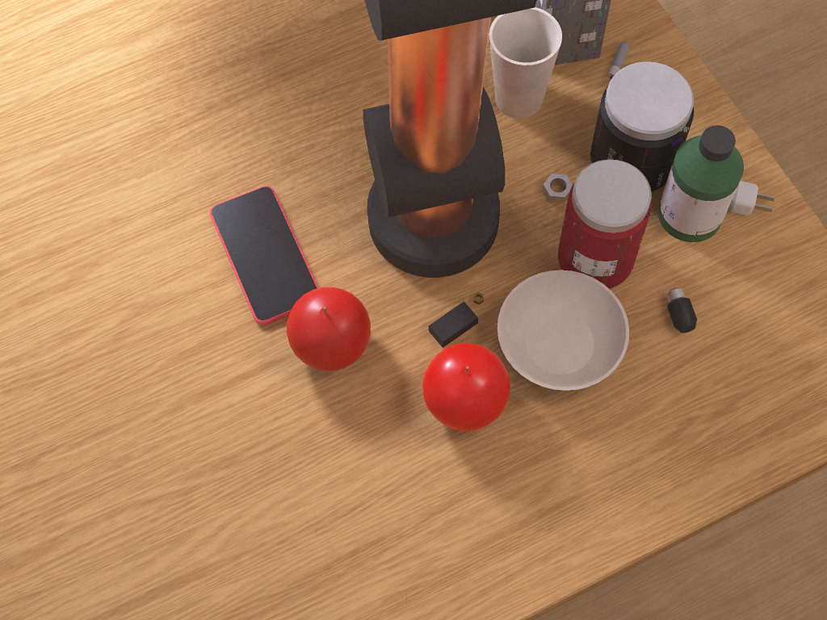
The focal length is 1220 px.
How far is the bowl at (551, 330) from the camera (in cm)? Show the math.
Physical size ≈ 12.0 cm
Endpoints: (497, 330), (628, 330)
Size in the image = 628 - 497 = 131 px
Distance = focal length * physical size / size in the image = 1220 * 12.0 / 131 = 111.8 cm
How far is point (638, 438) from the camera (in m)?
1.112
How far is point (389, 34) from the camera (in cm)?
80.8
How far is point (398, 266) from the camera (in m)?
1.180
